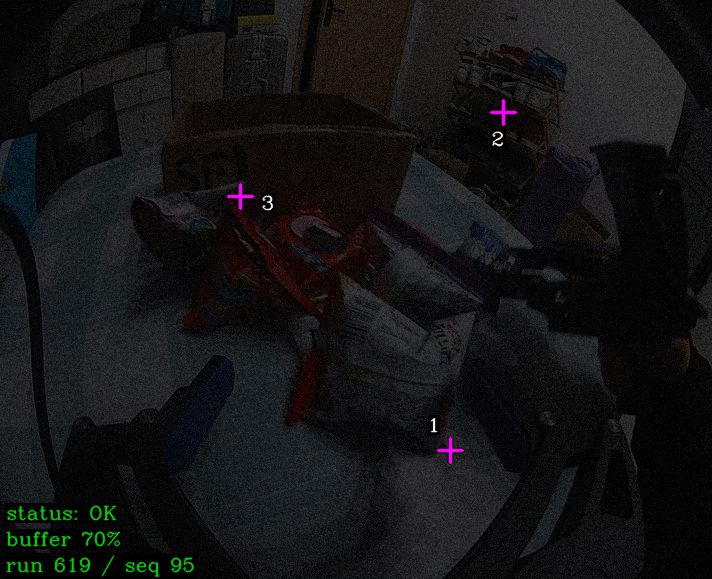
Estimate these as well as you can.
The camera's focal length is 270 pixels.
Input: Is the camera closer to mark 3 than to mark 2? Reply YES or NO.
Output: YES
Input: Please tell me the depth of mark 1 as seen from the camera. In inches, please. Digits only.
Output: 6.8
